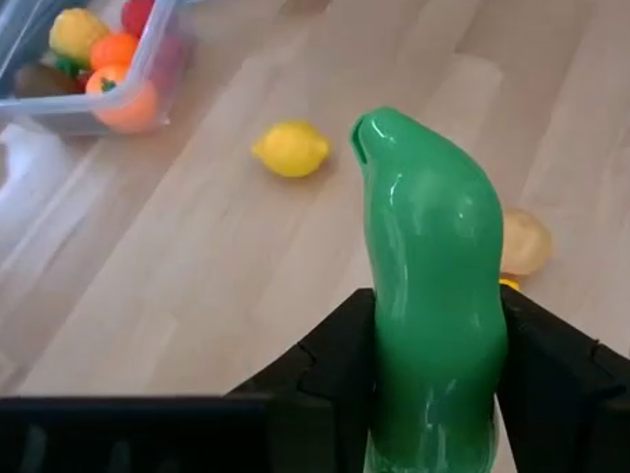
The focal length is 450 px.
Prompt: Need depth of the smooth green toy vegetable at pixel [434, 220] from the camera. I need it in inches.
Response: Around 3.0 in.

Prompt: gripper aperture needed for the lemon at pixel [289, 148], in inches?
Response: Around 1.7 in.

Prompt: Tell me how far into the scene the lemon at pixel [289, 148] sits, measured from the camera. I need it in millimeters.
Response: Around 329 mm.

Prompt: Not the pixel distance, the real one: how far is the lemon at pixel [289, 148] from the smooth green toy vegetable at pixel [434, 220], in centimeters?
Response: Around 27.0 cm.

